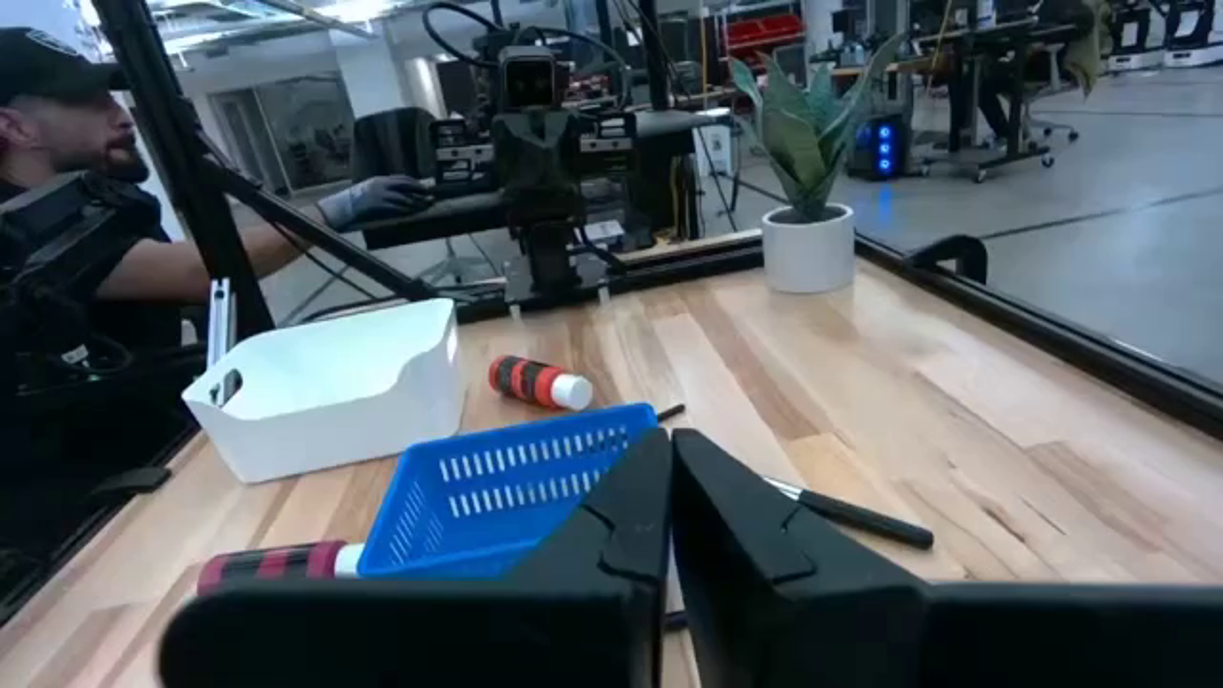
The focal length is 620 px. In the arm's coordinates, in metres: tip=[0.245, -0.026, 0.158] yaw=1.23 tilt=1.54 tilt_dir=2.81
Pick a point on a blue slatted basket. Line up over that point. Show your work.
Blue slatted basket: pixel (490, 488)
Where the gripper would land: below the picture
Error right in the picture ≈ -0.114 m
Error up in the picture ≈ 0.230 m
Picture right, in the arm's axes = (cos(yaw), sin(yaw)) = (cos(1.23), sin(1.23)) = (0.334, 0.942)
Picture up, in the arm's axes = (-sin(yaw), cos(yaw)) = (-0.942, 0.334)
Move = error right × picture right + error up × picture up = -0.114 × (0.334, 0.942) + 0.230 × (-0.942, 0.334) = (-0.255, -0.031) m
Target = tip + move = (0.245, -0.026) + (-0.255, -0.031) = (-0.010, -0.057) m
Length of the move = √((-0.255)² + (-0.031)²) = 0.257 m
Lined up to begin with (within 0.02 m)? 0.257 ≥ 0.02, so no
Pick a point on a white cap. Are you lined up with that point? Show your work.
White cap: pixel (570, 385)
Where the gripper would land: below the picture
Error right in the picture ≈ -0.069 m
Error up in the picture ≈ 0.345 m
Picture right, in the arm's axes = (cos(yaw), sin(yaw)) = (cos(1.23), sin(1.23)) = (0.334, 0.942)
Picture up, in the arm's axes = (-sin(yaw), cos(yaw)) = (-0.942, 0.334)
Move = error right × picture right + error up × picture up = -0.069 × (0.334, 0.942) + 0.345 × (-0.942, 0.334) = (-0.348, 0.050) m
Target = tip + move = (0.245, -0.026) + (-0.348, 0.050) = (-0.103, 0.024) m
Length of the move = √((-0.348)² + 0.050²) = 0.352 m
Lined up (within 0.02 m)? 0.352 ≥ 0.02, so no
